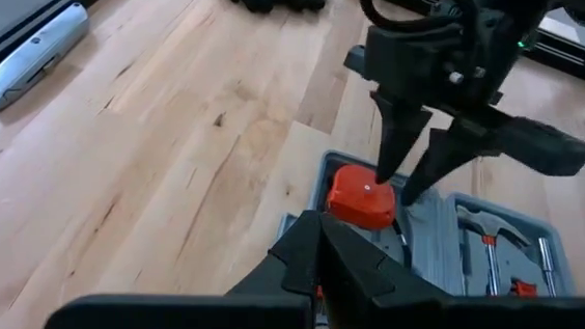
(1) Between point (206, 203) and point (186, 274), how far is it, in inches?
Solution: They're about 2.4 inches apart.
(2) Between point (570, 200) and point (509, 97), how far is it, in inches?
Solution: They're about 6.6 inches apart.
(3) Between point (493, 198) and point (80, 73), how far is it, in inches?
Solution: They're about 18.0 inches apart.
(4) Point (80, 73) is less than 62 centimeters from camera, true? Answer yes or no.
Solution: Yes
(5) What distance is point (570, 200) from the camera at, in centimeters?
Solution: Close to 40.4 centimeters.
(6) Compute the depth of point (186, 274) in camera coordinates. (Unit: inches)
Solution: Looks like 10.0 inches.
